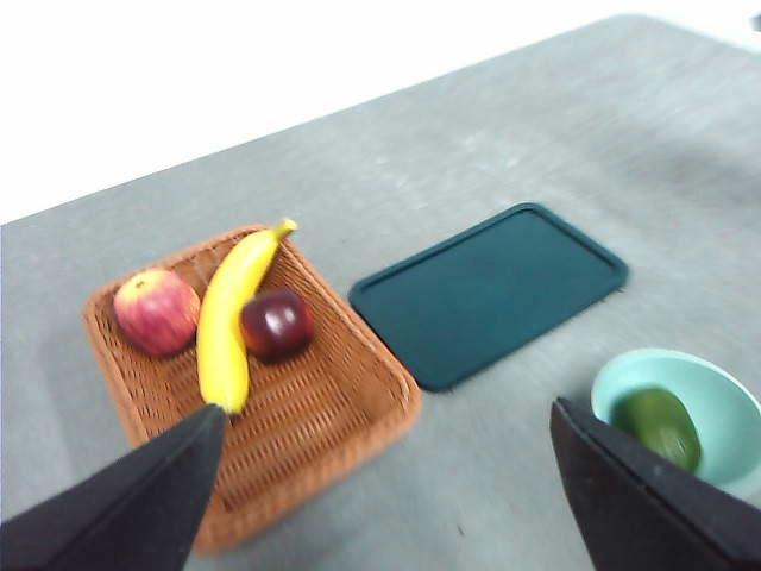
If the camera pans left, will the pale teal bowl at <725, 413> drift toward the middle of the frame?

No

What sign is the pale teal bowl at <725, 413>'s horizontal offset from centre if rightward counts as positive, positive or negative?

Positive

